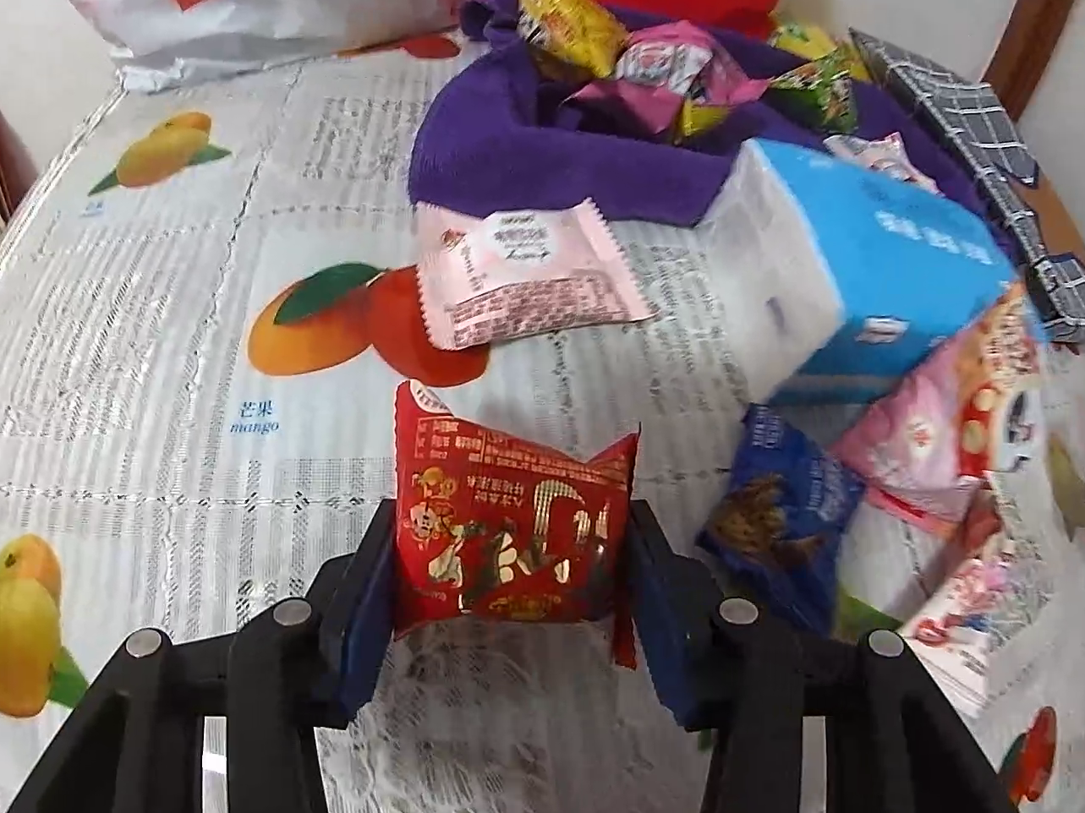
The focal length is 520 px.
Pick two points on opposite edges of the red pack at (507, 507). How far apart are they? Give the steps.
Actual span: about 4.6 cm
Edges: (397, 507), (627, 507)
Span in the image = 627 - 397 = 230 px
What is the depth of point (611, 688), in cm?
11.4
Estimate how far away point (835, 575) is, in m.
0.123
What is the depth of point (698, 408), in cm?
16.4
